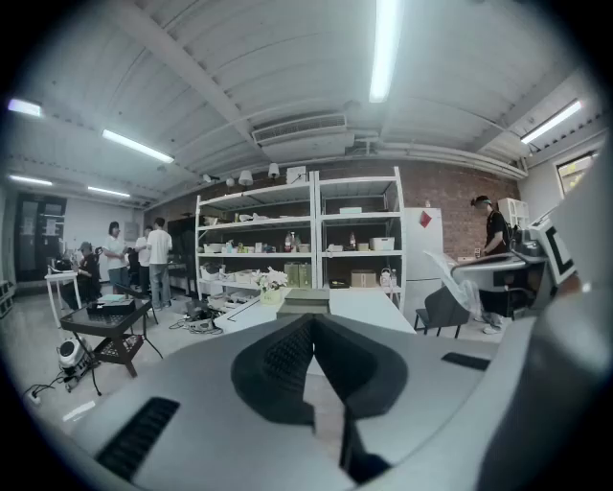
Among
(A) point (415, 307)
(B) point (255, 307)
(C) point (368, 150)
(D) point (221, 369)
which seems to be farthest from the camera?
(C) point (368, 150)

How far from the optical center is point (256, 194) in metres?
1.851

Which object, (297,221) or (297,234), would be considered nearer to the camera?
(297,221)

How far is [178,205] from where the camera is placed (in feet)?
10.015

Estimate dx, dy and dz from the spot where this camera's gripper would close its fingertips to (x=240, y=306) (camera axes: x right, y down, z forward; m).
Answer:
(-0.375, 0.280, 0.600)

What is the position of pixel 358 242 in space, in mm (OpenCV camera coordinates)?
(765, -46, 2137)

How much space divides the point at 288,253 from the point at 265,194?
909 mm

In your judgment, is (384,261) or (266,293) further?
(384,261)

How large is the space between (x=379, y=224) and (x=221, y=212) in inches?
112.45

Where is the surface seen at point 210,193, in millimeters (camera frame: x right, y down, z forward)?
(-2190, -1159, 2766)

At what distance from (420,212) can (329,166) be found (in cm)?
156.9

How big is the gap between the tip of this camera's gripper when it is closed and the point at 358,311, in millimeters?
648

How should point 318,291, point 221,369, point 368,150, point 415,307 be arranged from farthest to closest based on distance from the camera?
1. point 368,150
2. point 415,307
3. point 318,291
4. point 221,369

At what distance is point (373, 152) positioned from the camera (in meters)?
1.909

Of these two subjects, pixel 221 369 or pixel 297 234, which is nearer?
pixel 221 369

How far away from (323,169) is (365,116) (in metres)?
1.037

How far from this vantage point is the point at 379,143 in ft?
5.597

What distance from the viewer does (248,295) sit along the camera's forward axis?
198.7 centimetres

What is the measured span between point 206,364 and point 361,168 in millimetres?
2630

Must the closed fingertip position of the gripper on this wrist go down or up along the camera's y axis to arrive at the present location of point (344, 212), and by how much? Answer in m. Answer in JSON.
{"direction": "up", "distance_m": 0.418}

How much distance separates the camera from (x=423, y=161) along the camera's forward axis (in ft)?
6.259

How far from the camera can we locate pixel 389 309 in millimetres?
630

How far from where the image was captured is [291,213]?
2.350 m

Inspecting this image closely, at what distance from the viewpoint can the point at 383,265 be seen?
2.031 metres

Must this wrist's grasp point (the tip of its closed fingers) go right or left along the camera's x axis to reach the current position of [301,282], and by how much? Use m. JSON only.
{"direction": "left", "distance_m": 0.094}

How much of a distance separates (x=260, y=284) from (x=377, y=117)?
8.034 feet

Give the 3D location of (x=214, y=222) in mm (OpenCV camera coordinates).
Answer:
(-1512, -371, 2066)
